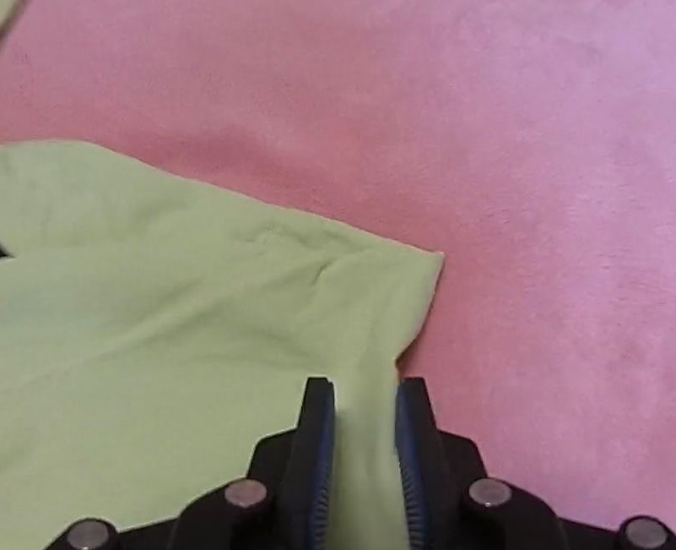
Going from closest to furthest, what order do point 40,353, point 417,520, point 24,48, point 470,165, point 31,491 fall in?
point 417,520
point 31,491
point 40,353
point 470,165
point 24,48

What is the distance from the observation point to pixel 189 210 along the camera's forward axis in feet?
0.547

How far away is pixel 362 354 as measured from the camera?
0.449 feet

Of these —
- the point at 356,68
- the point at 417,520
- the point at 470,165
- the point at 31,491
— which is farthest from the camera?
the point at 356,68

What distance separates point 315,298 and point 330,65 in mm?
108

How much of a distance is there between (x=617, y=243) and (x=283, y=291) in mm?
107

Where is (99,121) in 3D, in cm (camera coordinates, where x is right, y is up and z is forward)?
(-10.5, 6.6, 20.1)

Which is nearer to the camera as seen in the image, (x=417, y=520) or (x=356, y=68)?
(x=417, y=520)

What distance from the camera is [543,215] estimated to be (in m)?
0.159

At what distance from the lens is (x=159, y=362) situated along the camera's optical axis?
14.0cm

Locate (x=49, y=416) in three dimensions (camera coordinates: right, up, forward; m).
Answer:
(-0.087, -0.043, 0.134)

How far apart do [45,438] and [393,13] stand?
0.716 feet

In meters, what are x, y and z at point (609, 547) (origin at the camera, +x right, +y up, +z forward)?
(0.044, -0.046, 0.068)

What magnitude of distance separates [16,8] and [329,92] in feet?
0.813

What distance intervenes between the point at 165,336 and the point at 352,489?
0.222 feet

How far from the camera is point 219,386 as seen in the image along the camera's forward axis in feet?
0.446

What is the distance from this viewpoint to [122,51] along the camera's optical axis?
0.224 meters

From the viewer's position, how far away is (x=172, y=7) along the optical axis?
0.238 meters

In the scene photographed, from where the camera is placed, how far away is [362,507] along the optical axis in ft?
0.385

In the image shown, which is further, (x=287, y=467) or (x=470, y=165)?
(x=470, y=165)

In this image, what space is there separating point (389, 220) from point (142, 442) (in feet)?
0.330

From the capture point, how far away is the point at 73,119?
20.4cm

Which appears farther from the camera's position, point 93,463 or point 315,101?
point 315,101
